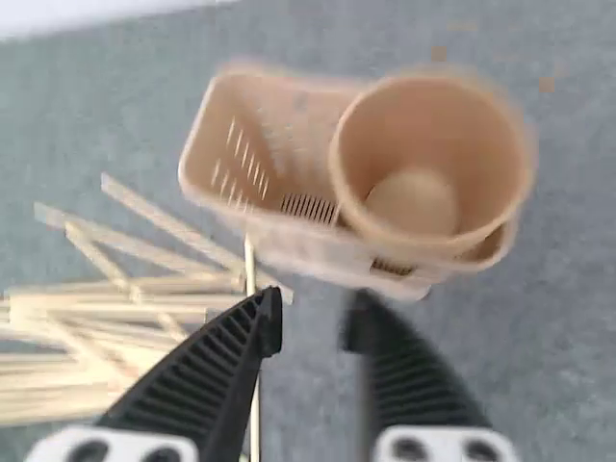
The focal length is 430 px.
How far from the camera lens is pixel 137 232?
0.359 metres

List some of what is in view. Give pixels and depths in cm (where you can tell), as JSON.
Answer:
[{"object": "basket", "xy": [252, 164], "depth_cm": 28.4}, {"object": "cup", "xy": [432, 159]}]

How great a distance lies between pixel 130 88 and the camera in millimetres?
397

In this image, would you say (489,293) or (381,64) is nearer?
(489,293)

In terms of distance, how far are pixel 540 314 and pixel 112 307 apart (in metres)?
0.327

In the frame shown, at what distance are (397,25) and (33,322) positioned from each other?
0.399 metres

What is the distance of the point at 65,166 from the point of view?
37.9cm

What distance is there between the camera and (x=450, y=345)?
0.321m

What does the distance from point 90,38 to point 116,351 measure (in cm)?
29.5

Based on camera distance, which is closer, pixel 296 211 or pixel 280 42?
pixel 296 211

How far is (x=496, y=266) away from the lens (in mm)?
334

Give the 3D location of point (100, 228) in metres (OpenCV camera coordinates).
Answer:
(-0.180, -0.002, 0.362)

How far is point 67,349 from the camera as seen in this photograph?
337mm

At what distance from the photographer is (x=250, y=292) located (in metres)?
0.340

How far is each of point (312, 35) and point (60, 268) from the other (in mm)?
297

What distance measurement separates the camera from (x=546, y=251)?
0.334 meters

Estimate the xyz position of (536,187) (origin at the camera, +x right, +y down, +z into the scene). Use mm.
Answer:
(175, -35, 349)
